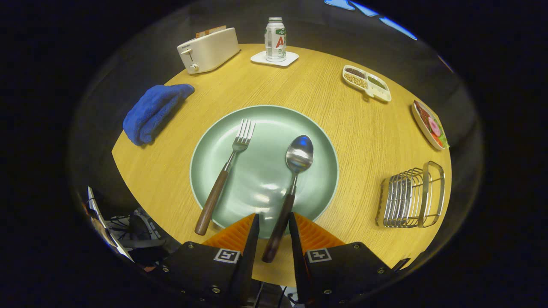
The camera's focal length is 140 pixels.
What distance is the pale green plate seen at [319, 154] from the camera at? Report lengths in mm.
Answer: ~194 millimetres
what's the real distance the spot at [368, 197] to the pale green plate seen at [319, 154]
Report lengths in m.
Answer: ~0.113 metres
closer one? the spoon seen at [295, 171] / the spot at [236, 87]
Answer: The spoon seen at [295, 171]
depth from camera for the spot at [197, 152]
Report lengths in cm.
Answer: ~18.0 centimetres
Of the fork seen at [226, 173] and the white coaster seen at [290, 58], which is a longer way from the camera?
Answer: The white coaster
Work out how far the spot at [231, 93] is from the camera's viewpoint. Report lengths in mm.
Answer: ~269 millimetres
